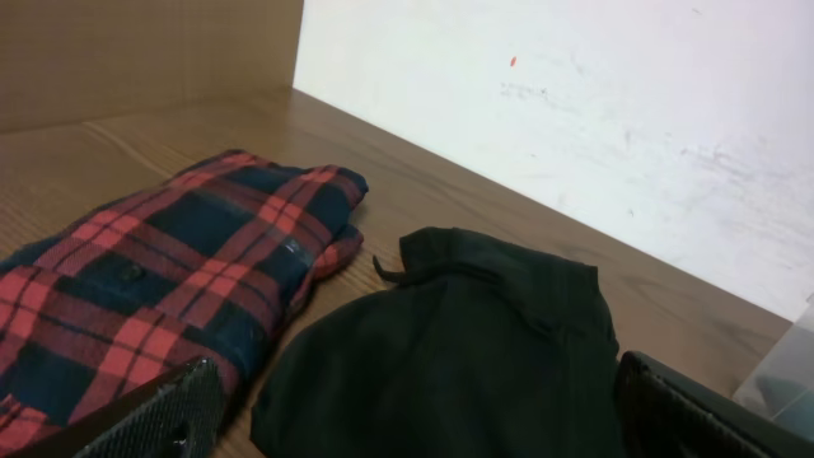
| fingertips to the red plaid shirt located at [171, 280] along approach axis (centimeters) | 13.0 |
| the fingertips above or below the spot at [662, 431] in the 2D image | above |
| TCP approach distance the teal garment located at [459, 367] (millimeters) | 118 |
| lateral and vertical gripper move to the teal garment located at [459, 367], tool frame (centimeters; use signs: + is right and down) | 3.1, 11.3 |
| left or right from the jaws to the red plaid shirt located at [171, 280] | left |
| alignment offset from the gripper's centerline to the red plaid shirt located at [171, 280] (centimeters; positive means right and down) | -13.8, 5.9 |
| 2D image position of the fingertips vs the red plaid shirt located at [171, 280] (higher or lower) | lower |
